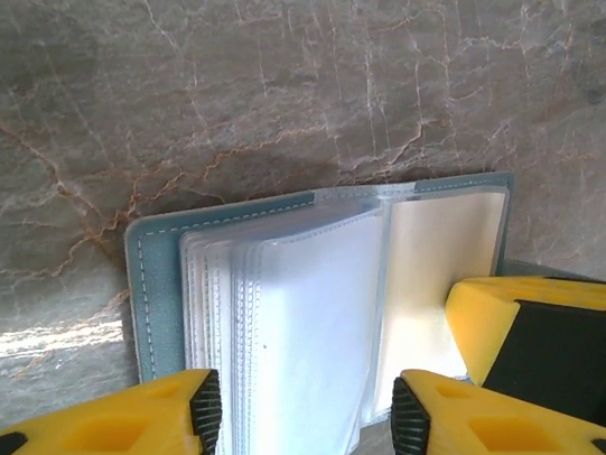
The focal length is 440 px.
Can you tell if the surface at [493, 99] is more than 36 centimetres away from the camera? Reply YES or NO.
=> NO.
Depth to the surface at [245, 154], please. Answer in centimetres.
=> 12.7 centimetres.
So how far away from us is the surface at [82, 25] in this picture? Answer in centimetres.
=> 9.8 centimetres.
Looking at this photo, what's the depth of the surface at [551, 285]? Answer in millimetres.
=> 172 millimetres.
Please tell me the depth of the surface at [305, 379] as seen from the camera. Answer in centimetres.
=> 13.4 centimetres.
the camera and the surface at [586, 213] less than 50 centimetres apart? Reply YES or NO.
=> YES.
